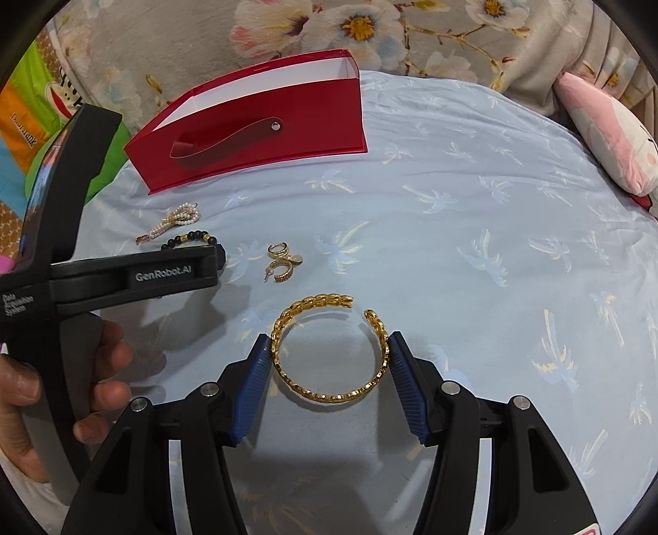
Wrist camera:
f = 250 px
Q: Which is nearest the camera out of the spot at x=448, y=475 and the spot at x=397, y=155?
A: spot at x=448, y=475
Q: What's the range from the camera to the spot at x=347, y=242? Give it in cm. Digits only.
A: 18.1
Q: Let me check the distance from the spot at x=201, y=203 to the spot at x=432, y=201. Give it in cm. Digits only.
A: 23.3
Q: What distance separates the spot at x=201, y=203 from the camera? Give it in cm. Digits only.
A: 24.6
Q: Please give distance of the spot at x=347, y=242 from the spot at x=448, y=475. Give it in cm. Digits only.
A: 15.7
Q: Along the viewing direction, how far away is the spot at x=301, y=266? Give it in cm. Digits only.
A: 17.1
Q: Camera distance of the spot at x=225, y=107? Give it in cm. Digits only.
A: 21.5
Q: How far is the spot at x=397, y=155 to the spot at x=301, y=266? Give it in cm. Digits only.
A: 18.4
